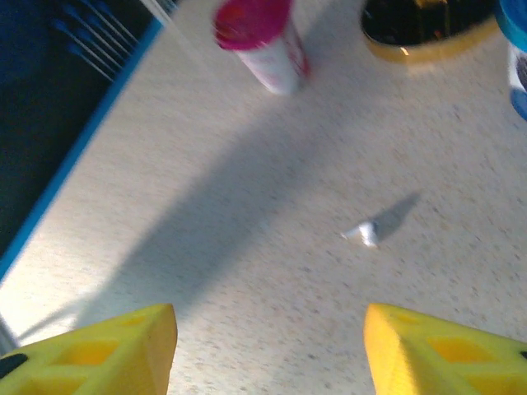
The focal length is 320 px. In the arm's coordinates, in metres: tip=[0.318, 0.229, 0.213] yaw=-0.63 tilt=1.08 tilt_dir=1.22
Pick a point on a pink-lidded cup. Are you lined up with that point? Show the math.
Pink-lidded cup: pixel (255, 29)
Going straight down, the gripper lands at: (387, 366)
Offset right in the image ≈ -0.050 m
Offset up in the image ≈ 0.300 m
Image right, in the arm's axes = (cos(yaw), sin(yaw)) = (cos(-0.63), sin(-0.63)) = (0.808, -0.589)
Image up, in the arm's axes = (-sin(yaw), cos(yaw)) = (0.589, 0.808)
Move = offset right × image right + offset up × image up = -0.050 × (0.808, -0.589) + 0.300 × (0.589, 0.808) = (0.136, 0.272) m
New position = tip + move = (0.318, 0.229) + (0.136, 0.272) = (0.454, 0.501) m
Distance to move = √(0.136² + 0.272²) = 0.304 m
Lined up (within 0.02 m)? 0.304 ≥ 0.02, so no
